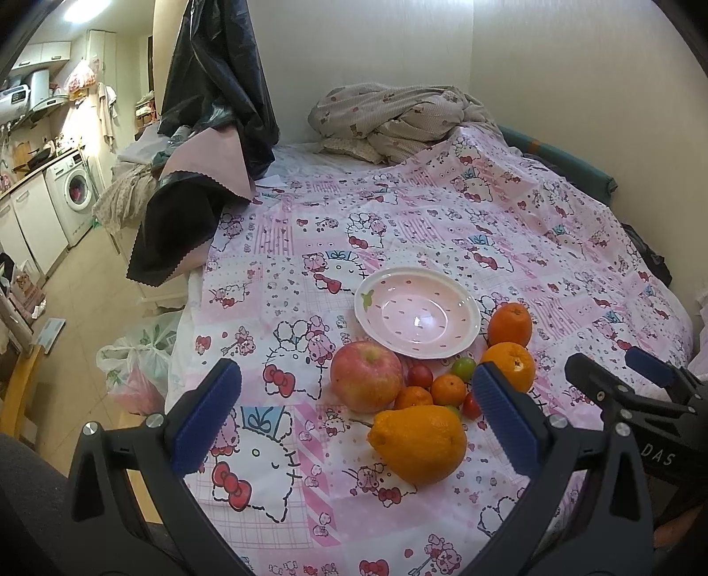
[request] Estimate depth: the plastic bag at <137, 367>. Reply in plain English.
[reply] From the lens, the plastic bag at <137, 367> is about 541 mm away.
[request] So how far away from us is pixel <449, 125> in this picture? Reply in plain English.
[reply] Along the camera's viewing axis, pixel <449, 125> is 881 mm out.
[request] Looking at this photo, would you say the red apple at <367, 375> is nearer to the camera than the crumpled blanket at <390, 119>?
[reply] Yes.
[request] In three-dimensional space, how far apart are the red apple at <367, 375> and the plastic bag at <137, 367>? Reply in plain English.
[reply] The actual distance between the red apple at <367, 375> and the plastic bag at <137, 367> is close to 680 mm.
